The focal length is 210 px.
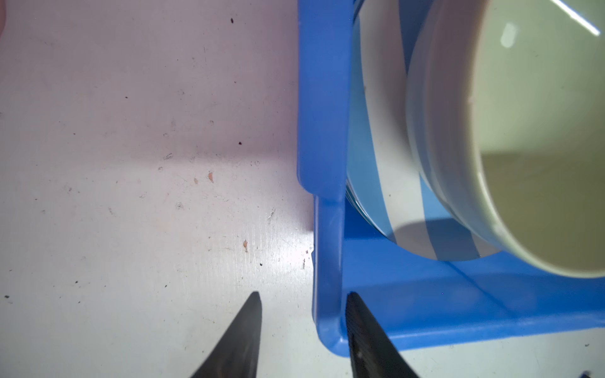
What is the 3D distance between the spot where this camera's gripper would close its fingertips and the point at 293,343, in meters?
0.157

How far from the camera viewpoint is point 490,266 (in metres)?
0.153

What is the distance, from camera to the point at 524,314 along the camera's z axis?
11.8 cm

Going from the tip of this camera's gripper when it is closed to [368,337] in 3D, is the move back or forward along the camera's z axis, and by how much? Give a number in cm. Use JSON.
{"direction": "back", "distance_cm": 2.7}

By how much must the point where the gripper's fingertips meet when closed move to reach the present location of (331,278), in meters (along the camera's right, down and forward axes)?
(0.013, -0.011, 0.002)

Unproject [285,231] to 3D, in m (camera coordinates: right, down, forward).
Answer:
(-0.017, 0.039, 0.191)

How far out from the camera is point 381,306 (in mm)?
121

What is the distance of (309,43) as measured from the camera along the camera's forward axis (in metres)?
0.077

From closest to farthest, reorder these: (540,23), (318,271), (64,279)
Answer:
(318,271) < (540,23) < (64,279)

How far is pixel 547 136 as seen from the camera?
13.8cm

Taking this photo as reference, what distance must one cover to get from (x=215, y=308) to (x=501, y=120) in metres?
0.266

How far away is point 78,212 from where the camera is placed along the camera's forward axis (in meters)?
0.169

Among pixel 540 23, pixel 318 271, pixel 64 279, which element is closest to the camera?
pixel 318 271

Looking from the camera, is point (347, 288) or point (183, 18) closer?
point (347, 288)

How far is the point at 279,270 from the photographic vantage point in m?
0.198

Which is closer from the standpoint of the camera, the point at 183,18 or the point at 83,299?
the point at 183,18

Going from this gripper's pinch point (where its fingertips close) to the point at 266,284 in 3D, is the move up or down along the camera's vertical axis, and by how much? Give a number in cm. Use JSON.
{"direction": "down", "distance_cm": 3.7}

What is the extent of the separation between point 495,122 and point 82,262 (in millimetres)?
330

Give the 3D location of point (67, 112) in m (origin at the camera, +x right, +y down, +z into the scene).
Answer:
(-0.175, -0.050, 0.156)

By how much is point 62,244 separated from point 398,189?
267 millimetres

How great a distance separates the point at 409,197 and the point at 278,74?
0.429 ft

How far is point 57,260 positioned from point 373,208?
25.6 centimetres

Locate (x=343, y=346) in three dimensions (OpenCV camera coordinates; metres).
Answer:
(0.019, 0.074, 0.104)

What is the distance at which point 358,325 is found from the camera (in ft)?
0.247

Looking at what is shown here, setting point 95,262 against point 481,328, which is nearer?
point 481,328

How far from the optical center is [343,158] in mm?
86

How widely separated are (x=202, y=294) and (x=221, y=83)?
0.172 m
